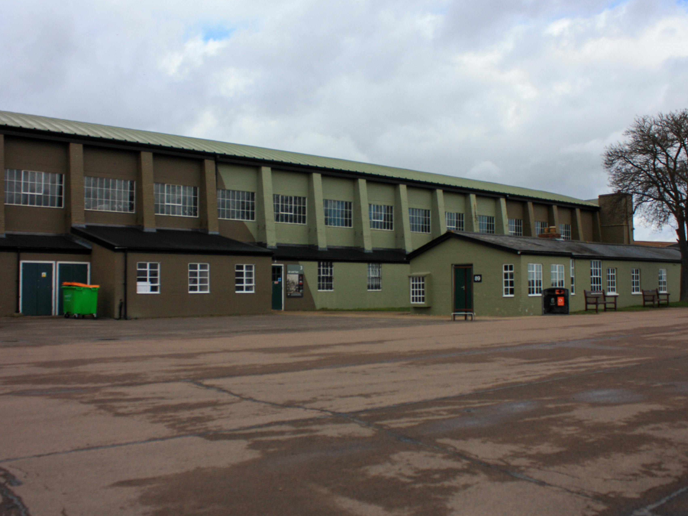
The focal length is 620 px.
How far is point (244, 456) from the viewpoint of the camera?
5.42 m

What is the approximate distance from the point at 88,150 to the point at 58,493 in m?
29.9

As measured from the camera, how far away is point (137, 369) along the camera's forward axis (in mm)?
10684

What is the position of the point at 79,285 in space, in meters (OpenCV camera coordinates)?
(-10.85, 1.13, 25.63)

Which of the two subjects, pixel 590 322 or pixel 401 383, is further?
pixel 590 322

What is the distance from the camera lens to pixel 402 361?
1169 cm

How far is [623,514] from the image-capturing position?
413 centimetres

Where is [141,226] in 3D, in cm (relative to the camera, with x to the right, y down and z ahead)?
(-1056, -164, 3242)

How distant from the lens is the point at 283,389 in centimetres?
871

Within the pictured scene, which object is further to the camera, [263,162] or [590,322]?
[263,162]

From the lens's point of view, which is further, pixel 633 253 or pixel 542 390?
pixel 633 253

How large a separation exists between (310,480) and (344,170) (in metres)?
37.8

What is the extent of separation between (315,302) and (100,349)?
2318 centimetres

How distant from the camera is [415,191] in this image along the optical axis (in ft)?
153

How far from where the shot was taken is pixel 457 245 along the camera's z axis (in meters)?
29.5

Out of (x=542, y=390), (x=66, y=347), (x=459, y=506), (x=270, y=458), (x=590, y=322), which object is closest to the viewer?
(x=459, y=506)

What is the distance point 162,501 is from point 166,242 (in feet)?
86.2

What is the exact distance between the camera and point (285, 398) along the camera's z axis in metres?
8.06

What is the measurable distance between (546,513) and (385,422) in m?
2.68

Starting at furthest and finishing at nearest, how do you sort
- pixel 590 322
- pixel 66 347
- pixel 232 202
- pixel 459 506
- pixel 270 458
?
1. pixel 232 202
2. pixel 590 322
3. pixel 66 347
4. pixel 270 458
5. pixel 459 506

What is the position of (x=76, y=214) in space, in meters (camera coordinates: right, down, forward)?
(-12.86, -2.11, 29.97)

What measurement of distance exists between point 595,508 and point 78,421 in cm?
526

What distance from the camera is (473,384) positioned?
8963mm
